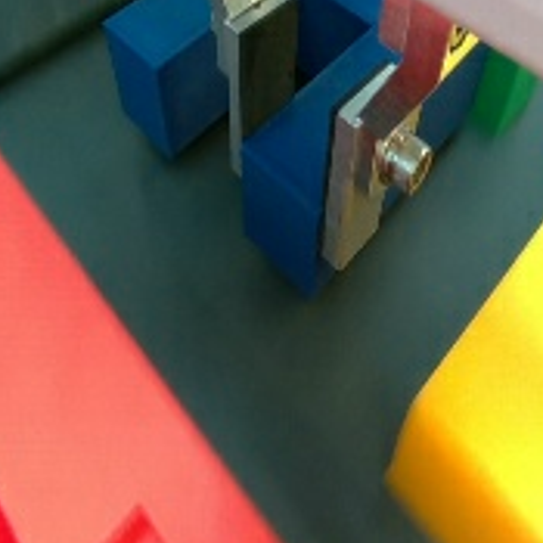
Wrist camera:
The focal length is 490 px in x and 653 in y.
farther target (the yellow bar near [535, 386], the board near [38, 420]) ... yellow bar
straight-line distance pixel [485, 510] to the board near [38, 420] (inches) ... 3.6
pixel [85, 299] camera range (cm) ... 9.9
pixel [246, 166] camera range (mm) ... 155
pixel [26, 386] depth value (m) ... 0.090
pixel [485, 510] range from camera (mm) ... 104
